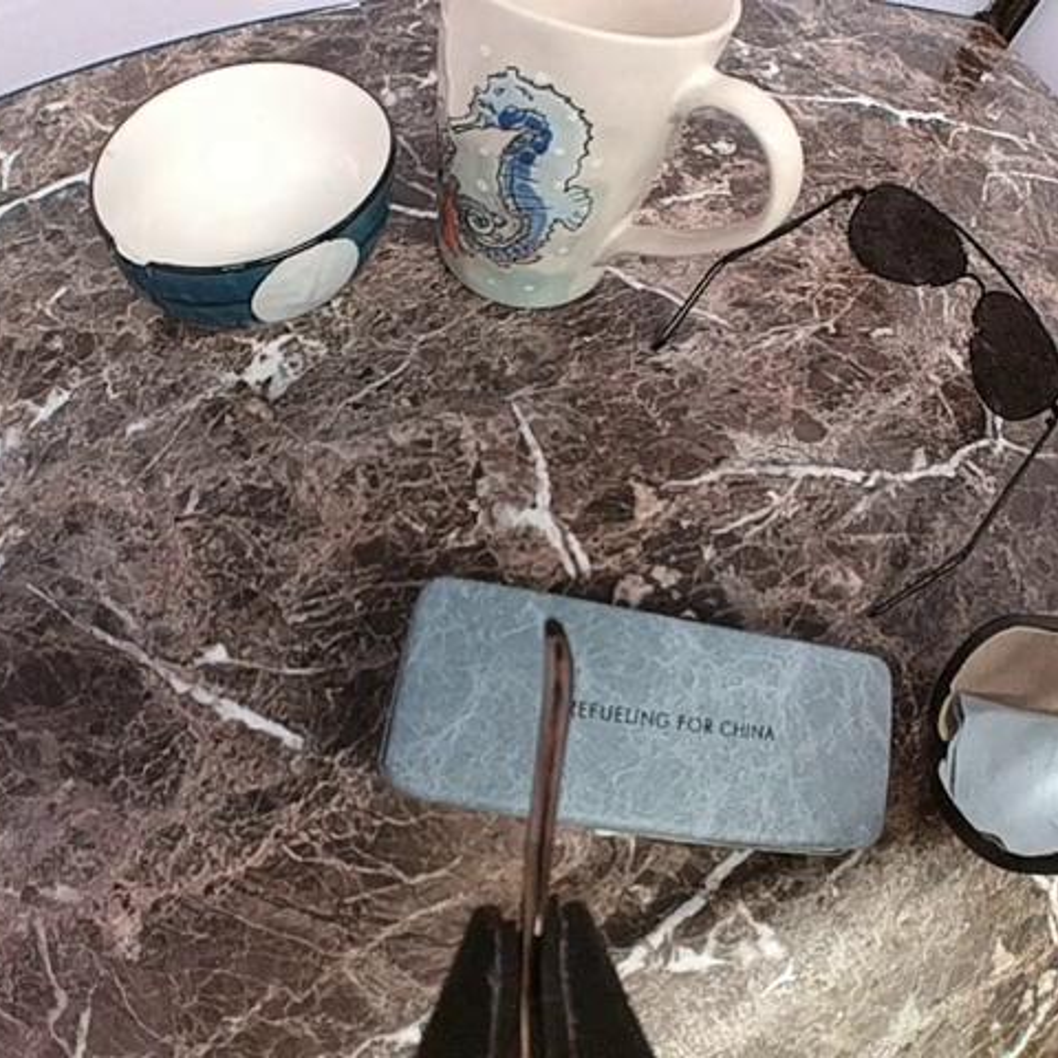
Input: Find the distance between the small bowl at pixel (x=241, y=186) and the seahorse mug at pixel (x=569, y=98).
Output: 14.5 cm
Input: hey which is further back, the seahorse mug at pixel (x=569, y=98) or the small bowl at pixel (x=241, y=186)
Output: The small bowl
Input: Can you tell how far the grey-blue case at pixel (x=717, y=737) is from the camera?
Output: 21.5 cm
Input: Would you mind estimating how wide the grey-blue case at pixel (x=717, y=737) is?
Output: 6.5 cm
